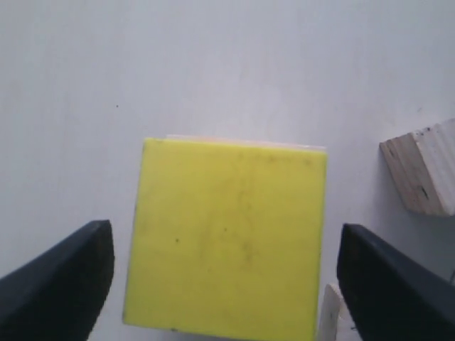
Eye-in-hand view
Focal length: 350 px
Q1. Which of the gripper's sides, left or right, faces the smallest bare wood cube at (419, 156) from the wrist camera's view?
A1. Right

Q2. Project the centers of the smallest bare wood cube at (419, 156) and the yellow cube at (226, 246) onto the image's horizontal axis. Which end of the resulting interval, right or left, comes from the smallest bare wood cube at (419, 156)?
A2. Right

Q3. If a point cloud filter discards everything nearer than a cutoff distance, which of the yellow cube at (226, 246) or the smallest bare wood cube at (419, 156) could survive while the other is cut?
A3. The smallest bare wood cube

